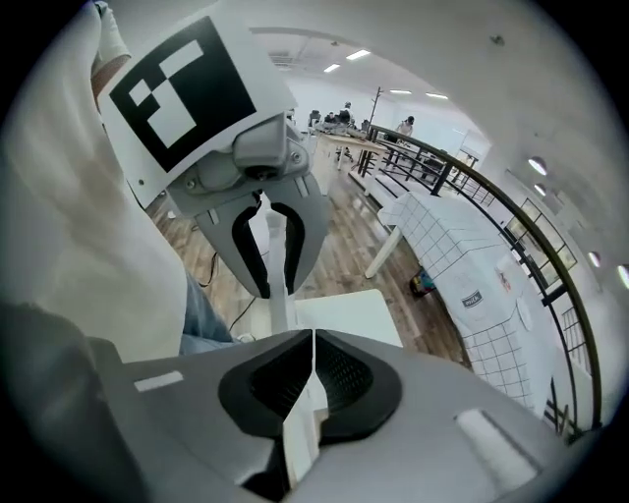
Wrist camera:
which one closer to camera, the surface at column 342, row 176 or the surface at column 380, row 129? the surface at column 380, row 129
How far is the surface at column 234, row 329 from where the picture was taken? roughly 80 cm
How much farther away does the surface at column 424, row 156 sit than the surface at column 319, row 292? roughly 151 cm
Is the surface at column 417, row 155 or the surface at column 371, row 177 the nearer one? the surface at column 371, row 177
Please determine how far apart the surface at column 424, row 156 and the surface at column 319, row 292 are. roughly 383 cm
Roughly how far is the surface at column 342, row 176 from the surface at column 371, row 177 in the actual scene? roughly 72 cm
